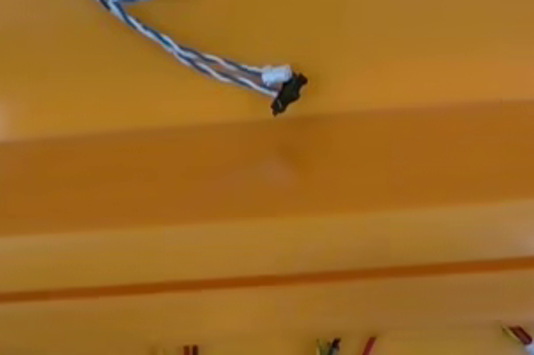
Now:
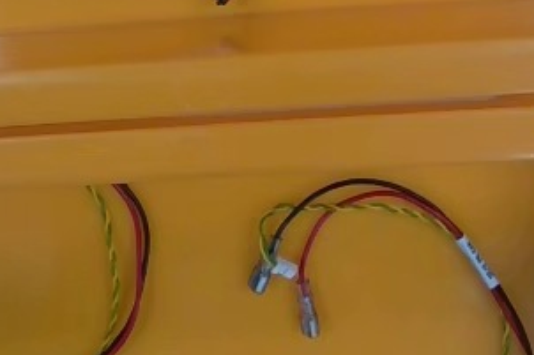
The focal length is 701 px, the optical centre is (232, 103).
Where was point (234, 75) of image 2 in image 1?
[311, 236]
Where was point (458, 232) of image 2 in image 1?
[527, 337]
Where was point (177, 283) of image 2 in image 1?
out of view
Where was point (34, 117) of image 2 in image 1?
[88, 281]
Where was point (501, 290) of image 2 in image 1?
out of view
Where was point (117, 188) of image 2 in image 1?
hidden
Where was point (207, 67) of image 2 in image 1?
[282, 229]
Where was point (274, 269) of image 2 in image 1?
out of view
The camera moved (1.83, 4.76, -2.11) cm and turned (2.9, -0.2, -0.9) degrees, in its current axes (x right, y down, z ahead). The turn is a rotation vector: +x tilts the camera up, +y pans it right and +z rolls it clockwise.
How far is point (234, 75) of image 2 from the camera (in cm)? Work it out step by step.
Same point in image 1: (311, 236)
Lens distortion: small
Corrected for the turn = (311, 236) rotated by (-2.9, 0.2, 0.9) degrees = (312, 274)
Shift in y = 274 - 75 = 199 px
Pixels from centre = 274 - 103 = 171 px
Depth = (focal length × move down - pixels from centre × move ahead) / shift = (701 × 4.76 - 171 × (-2.11)) / 199 = (3336.76 - (-360.81)) / 199 = 3697.57 / 199 = 18.6 cm
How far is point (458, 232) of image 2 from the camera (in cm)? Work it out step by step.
Same point in image 1: (527, 337)
Lens distortion: small
Corrected for the turn = (527, 337) rotated by (-2.9, 0.2, 0.9) degrees = (531, 382)
Shift in y = 382 - 232 = 150 px
Pixels from centre = 382 - 103 = 279 px
Depth = (focal length × move down - pixels from centre × move ahead) / shift = (701 × 4.76 - 279 × (-2.11)) / 150 = (3336.76 - (-588.69)) / 150 = 3925.45 / 150 = 26.2 cm
